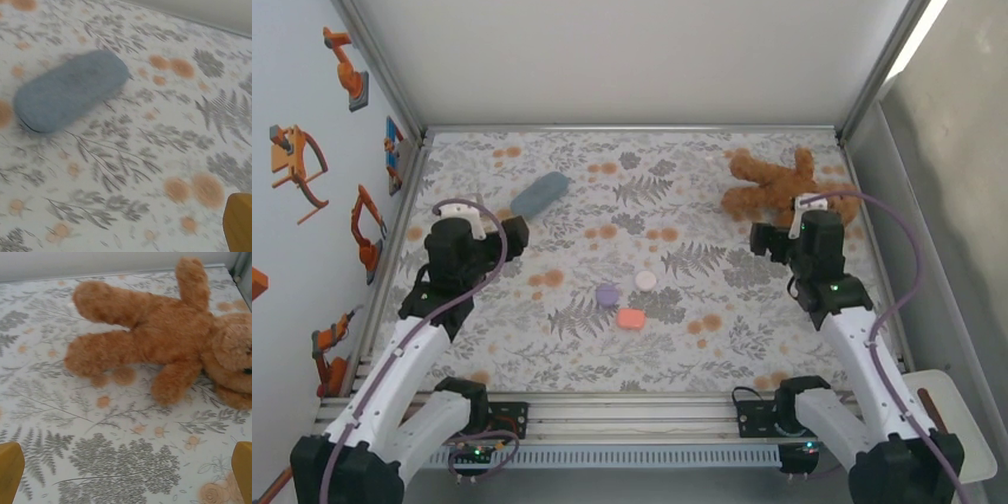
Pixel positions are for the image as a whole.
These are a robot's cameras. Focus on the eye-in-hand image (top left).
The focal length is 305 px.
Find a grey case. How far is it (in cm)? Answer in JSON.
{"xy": [71, 90], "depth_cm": 33.8}
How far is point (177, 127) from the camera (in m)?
0.399
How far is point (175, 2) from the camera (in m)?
0.602
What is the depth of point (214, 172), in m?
0.373
